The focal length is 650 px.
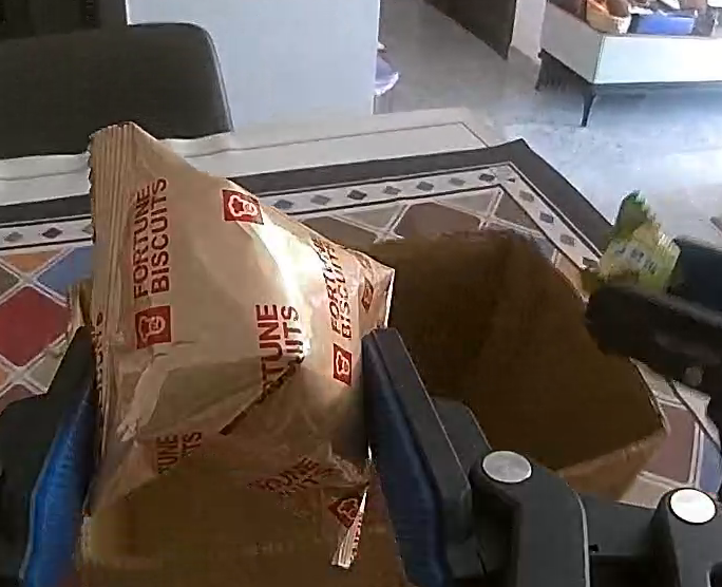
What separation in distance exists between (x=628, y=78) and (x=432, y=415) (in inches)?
101.36

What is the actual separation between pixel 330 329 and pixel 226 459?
0.03 m

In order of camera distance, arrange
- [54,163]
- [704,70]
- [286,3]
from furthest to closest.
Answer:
1. [704,70]
2. [286,3]
3. [54,163]

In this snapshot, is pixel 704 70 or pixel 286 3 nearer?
pixel 286 3

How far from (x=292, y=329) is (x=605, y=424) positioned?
238 millimetres

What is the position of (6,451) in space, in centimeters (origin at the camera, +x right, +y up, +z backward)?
(-4.7, -2.4, -7.8)

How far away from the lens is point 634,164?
2221 millimetres

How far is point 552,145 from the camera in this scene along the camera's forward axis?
2268 millimetres

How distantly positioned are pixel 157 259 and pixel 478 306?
289mm

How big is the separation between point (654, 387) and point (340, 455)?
16.79 inches

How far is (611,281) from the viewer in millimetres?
167

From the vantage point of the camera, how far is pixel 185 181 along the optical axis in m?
0.10

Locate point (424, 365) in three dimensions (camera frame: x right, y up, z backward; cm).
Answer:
(3.9, -4.3, -38.7)

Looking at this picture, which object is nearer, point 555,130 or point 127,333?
point 127,333

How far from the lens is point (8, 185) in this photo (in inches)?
22.94

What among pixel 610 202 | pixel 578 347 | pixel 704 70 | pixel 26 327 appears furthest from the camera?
pixel 704 70

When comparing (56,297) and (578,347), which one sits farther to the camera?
(56,297)

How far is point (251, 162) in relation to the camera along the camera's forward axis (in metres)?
0.66

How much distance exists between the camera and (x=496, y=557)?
73 mm

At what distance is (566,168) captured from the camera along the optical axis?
2.16 meters

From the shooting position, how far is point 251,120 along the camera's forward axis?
4.999ft

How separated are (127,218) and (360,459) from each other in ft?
0.18

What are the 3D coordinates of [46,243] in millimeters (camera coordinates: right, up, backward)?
(-276, 39, -526)
